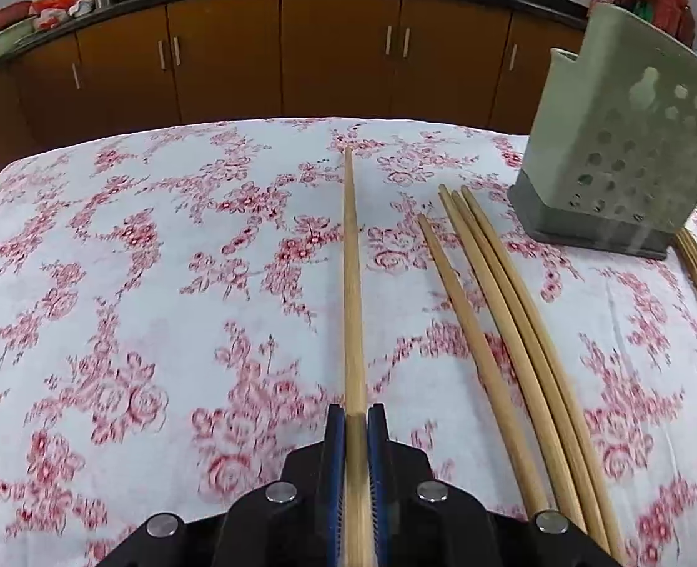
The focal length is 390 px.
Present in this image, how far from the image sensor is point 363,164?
0.805ft

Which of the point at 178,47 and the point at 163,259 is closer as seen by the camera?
the point at 163,259

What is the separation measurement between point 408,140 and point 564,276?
0.155m

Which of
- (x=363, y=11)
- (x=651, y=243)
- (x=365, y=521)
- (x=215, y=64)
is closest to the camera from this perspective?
(x=365, y=521)

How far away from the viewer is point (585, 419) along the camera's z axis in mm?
128

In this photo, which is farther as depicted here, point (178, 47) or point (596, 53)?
point (178, 47)

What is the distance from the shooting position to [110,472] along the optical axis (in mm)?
105

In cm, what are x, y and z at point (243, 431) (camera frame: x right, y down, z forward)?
(-3.6, 5.0, 12.2)

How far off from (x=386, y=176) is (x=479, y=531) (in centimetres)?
21.5

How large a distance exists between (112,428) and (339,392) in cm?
8.8

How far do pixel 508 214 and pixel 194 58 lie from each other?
1.274 meters

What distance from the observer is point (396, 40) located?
108.4 centimetres

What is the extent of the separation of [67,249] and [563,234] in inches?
11.63

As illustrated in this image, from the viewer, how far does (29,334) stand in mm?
141

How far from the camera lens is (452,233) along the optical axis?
204 millimetres

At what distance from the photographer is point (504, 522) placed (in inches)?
2.45

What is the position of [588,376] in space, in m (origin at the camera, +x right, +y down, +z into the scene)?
(0.106, 0.038, 0.143)

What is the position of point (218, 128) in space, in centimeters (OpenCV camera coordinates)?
(-10.3, -12.5, 27.8)

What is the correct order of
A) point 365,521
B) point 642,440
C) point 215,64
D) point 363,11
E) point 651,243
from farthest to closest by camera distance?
point 215,64 > point 363,11 > point 651,243 > point 642,440 > point 365,521

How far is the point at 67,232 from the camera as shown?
19.5 cm

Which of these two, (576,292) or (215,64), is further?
(215,64)

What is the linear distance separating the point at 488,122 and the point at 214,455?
1.473 meters

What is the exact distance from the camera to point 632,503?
0.101 m
